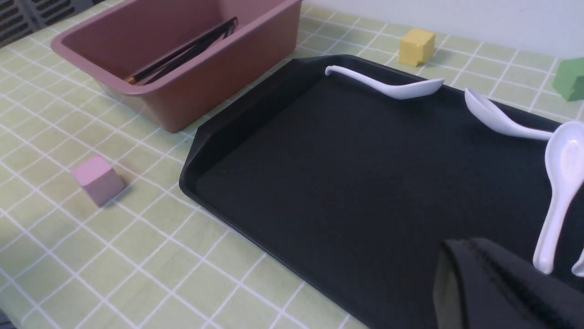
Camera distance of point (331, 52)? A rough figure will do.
617 millimetres
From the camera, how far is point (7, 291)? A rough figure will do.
394 millimetres
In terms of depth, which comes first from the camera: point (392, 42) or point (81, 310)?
Point (81, 310)
